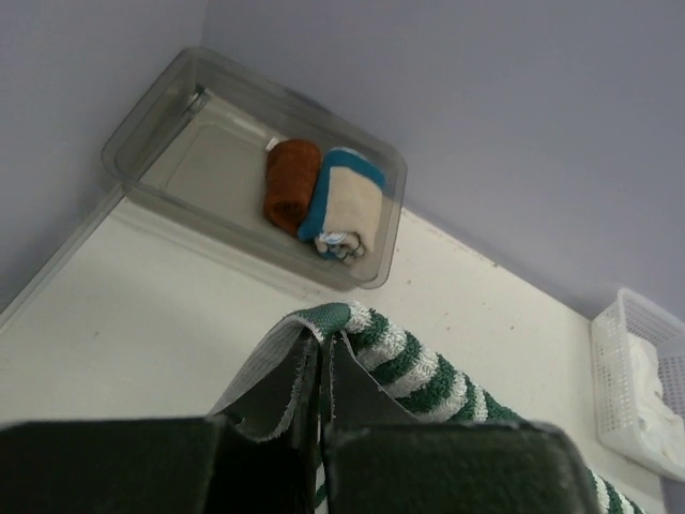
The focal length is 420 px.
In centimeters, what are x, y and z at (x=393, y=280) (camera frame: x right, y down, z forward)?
(7.8, 3.5, 74.5)

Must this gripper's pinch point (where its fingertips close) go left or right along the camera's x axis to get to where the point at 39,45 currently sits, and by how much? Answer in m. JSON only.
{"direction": "left", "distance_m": 0.254}

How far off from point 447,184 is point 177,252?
0.483 meters

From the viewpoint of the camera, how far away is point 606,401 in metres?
0.797

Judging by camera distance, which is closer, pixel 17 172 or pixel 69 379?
pixel 17 172

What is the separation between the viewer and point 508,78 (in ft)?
1.946

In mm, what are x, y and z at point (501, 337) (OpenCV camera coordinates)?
(291, 148, 797)

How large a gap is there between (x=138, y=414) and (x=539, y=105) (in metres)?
0.682

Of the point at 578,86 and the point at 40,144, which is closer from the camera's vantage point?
the point at 40,144

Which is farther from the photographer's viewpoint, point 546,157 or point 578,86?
point 546,157

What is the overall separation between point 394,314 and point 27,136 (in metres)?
0.541

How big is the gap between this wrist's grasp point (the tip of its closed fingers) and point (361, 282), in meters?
0.463

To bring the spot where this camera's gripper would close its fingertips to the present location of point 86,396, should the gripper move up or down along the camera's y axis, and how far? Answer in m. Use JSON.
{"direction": "down", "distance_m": 0.131}

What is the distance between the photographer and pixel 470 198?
78.6 cm

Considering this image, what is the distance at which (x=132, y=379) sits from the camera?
1.637 ft

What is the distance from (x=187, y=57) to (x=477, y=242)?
632 mm

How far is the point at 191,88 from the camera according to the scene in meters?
0.720

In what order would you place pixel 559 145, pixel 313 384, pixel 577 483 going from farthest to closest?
1. pixel 559 145
2. pixel 313 384
3. pixel 577 483

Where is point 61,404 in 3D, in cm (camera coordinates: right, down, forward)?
(-32.0, 16.0, 45.8)

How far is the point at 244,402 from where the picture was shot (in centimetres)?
8.2

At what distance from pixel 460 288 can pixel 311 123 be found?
415mm

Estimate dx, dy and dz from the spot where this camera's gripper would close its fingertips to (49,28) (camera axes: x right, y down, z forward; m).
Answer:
(-0.246, -0.221, 0.202)

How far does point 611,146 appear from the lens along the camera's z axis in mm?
629

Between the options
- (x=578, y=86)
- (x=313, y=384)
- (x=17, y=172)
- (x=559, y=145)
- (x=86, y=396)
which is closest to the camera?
(x=313, y=384)

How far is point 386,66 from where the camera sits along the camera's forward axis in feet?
2.071

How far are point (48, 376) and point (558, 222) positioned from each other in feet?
2.677

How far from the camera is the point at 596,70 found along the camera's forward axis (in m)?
0.553
